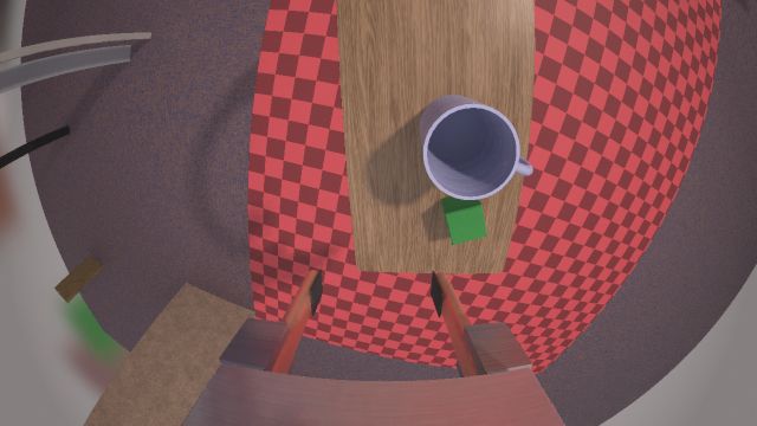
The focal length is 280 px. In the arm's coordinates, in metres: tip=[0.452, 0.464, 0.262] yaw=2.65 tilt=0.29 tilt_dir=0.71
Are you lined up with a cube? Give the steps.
Cube: at (464, 219)
Where the gripper would land: (395, 172)
Gap right in the picture ≈ 0.084 m
Gap up in the picture ≈ -0.036 m
Picture right, in the arm's axes = (cos(yaw), sin(yaw)) = (cos(2.65), sin(2.65)) = (-0.882, 0.472)
Picture up, in the arm's axes = (-sin(yaw), cos(yaw)) = (-0.472, -0.882)
Move = gap right · picture right + gap up · picture up = 0.084 · (-0.882, 0.472) + (-0.036) · (-0.472, -0.882) = (-0.057, 0.071) m
New position = tip + move = (0.452, 0.464) + (-0.057, 0.071) = (0.395, 0.535) m
Distance to move = √((-0.057)² + 0.071²) = 0.091 m
Lined up (within 0.02 m)? 0.091 ≥ 0.02, so no
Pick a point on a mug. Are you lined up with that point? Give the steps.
Mug: at (468, 148)
Where the gripper would land: (395, 172)
Gap right in the picture ≈ 0.085 m
Gap up in the picture ≈ 0.038 m
Picture right, in the arm's axes = (cos(yaw), sin(yaw)) = (cos(2.65), sin(2.65)) = (-0.882, 0.472)
Picture up, in the arm's axes = (-sin(yaw), cos(yaw)) = (-0.472, -0.882)
Move = gap right · picture right + gap up · picture up = 0.085 · (-0.882, 0.472) + 0.038 · (-0.472, -0.882) = (-0.093, 0.007) m
New position = tip + move = (0.452, 0.464) + (-0.093, 0.007) = (0.359, 0.471) m
Distance to move = √((-0.093)² + 0.007²) = 0.093 m
Lined up (within 0.02 m)? 0.093 ≥ 0.02, so no
